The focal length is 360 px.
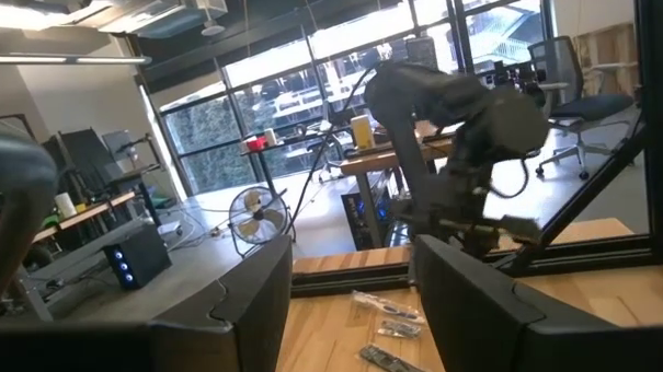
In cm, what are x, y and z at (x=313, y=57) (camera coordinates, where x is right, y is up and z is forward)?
(-22.5, 164.1, 453.3)

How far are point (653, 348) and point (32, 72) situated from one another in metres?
5.437

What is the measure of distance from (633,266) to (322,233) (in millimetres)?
2874

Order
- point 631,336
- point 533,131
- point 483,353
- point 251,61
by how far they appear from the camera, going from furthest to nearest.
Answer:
1. point 251,61
2. point 533,131
3. point 483,353
4. point 631,336

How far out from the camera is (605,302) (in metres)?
0.547

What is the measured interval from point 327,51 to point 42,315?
3952mm

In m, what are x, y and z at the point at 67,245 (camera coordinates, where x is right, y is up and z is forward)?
(-2.395, -0.542, 3.146)

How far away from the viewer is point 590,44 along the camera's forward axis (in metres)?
3.807

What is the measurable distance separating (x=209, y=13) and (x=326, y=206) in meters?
2.919

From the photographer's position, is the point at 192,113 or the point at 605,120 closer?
the point at 605,120

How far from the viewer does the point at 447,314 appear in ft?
0.273

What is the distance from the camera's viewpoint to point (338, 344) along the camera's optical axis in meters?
0.631

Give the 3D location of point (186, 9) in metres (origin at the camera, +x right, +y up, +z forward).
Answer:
(-1.810, 2.212, 4.400)

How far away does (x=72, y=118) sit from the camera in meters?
4.246

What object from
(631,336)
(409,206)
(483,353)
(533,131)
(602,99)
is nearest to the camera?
(631,336)

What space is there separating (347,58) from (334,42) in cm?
26.5

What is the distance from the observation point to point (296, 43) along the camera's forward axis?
15.014 feet

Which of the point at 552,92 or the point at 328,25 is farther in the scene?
the point at 328,25

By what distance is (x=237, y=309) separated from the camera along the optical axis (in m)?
0.061

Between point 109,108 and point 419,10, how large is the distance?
4126 millimetres

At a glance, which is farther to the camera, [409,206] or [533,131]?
[409,206]

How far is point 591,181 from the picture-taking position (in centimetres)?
59.1

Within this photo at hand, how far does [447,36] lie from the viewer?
151.62 inches
